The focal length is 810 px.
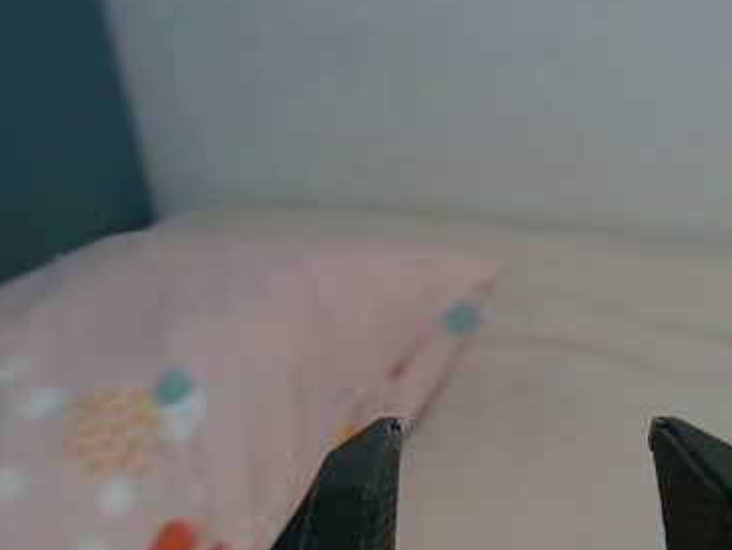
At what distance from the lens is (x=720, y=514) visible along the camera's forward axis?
0.079m

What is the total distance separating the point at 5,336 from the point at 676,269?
0.624 m

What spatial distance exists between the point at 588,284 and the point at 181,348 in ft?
1.478

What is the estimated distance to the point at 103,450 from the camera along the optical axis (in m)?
0.448

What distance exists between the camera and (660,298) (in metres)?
0.780

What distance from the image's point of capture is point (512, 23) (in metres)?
0.844

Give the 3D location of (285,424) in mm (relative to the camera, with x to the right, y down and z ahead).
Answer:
(-48, 92, 499)

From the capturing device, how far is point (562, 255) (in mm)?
852

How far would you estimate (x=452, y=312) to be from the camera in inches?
24.73

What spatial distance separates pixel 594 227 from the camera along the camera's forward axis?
2.958 feet

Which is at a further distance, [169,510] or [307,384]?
[307,384]

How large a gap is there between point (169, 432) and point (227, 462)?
3.6 centimetres

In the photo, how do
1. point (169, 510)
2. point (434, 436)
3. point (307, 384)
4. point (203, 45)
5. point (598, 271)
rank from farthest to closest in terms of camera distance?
point (203, 45)
point (598, 271)
point (434, 436)
point (307, 384)
point (169, 510)

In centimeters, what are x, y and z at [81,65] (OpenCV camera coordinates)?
(-30.2, -22.2, 92.7)

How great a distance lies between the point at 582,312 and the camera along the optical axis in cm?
76.2

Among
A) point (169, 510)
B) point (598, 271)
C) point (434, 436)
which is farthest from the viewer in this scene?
point (598, 271)

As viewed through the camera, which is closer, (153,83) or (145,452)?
(145,452)

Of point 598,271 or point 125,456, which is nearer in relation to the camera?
point 125,456

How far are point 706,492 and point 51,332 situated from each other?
49.2 centimetres

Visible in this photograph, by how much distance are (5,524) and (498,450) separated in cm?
34.3

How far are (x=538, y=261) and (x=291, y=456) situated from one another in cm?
43.2

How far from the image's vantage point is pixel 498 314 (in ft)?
2.506

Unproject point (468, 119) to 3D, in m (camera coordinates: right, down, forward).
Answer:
(0.113, -0.168, 0.893)
